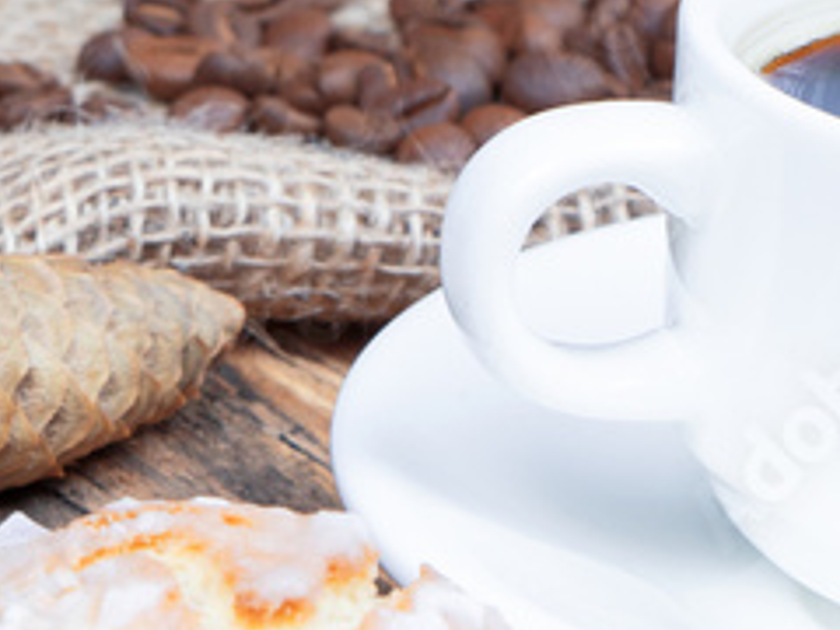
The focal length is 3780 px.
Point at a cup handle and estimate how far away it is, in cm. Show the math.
Pixel: (516, 208)
Opposite edges: (565, 407), (575, 106)
Span in pixels = sqrt((575 - 565)^2 + (407 - 106)^2) = 301 px
Actual span: about 3.7 cm
Depth = focal length * actual span / span in pixels = 3780 * 3.7 / 301 = 46.5 cm
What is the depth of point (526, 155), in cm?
46.1
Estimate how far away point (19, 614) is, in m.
0.432
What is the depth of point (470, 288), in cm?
46.5
